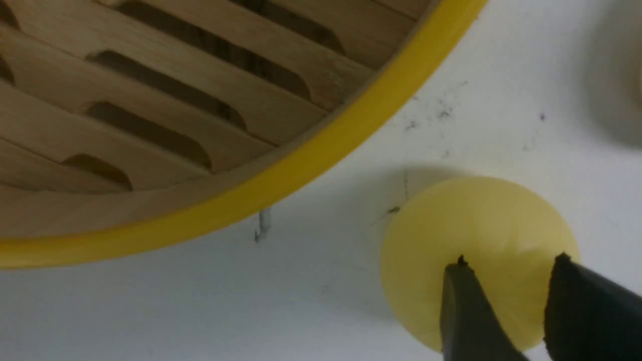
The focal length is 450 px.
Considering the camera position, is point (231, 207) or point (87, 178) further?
point (87, 178)

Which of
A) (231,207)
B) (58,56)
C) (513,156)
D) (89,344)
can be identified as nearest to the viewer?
(231,207)

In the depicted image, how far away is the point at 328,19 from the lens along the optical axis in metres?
0.110

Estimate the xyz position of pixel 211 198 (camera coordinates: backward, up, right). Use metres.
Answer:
(-0.084, -0.002, -0.022)

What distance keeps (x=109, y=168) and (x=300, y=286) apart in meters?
0.072

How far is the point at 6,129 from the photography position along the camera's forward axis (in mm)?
121

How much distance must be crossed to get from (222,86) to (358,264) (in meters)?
0.076

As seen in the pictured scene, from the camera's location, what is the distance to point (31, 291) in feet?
0.537

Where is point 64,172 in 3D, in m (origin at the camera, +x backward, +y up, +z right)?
(-0.124, 0.004, -0.072)

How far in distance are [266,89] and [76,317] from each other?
11.6 centimetres

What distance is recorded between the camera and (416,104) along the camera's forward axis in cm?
14.2

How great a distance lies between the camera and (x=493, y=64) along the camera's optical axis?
0.452 feet

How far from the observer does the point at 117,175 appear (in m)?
0.127

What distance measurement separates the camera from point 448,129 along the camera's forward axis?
143mm

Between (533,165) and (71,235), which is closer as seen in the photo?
(71,235)

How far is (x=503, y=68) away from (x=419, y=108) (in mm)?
27

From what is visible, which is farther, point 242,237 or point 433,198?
point 242,237

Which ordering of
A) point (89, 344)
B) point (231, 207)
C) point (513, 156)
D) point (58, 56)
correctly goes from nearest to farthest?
point (231, 207)
point (58, 56)
point (513, 156)
point (89, 344)

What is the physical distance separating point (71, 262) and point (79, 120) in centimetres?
4.9

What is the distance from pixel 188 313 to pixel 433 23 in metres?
0.133

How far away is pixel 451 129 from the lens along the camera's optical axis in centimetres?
14.3

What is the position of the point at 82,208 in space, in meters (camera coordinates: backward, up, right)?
(-0.112, -0.005, -0.061)

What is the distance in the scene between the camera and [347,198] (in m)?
0.150
